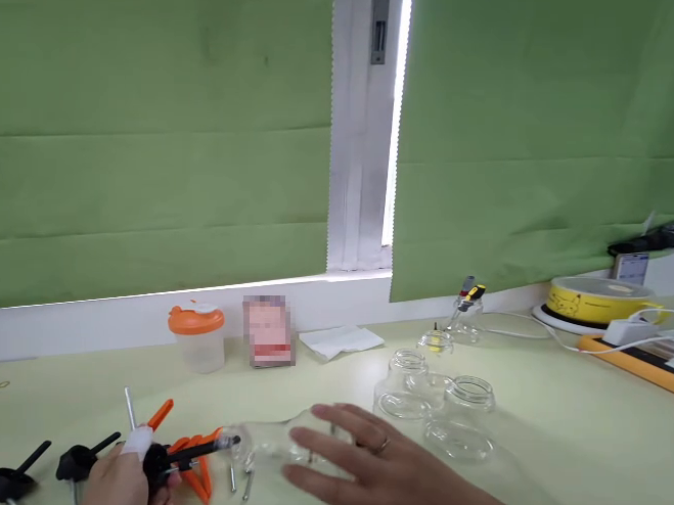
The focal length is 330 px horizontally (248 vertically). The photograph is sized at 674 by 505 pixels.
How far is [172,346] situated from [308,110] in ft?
1.818

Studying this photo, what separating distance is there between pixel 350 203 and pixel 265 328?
1.242 feet

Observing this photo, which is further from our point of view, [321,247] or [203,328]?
[321,247]

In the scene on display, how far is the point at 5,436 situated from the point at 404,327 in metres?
0.725

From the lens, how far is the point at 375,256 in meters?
0.780

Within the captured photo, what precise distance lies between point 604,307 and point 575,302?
44mm

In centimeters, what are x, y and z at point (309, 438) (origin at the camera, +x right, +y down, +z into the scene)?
(-1.9, 17.8, 21.8)

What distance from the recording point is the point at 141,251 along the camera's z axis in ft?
1.701

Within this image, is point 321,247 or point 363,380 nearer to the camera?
point 363,380

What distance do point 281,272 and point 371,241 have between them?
0.242m

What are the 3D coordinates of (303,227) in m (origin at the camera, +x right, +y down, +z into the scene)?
(-0.064, -0.059, 0.605)

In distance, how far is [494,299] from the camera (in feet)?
2.788

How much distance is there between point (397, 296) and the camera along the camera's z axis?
737 mm

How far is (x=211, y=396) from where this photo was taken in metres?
0.460

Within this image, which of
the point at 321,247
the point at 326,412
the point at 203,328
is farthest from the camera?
the point at 321,247

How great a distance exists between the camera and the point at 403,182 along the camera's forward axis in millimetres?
669

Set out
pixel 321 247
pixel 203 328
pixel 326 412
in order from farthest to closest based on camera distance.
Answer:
pixel 321 247, pixel 203 328, pixel 326 412

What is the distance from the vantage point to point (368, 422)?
239 mm

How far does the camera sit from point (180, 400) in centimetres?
45.0

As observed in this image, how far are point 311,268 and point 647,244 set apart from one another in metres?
0.834

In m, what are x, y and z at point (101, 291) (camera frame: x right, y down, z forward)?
(-0.424, 0.090, 0.516)

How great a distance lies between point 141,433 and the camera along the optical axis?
26.2cm
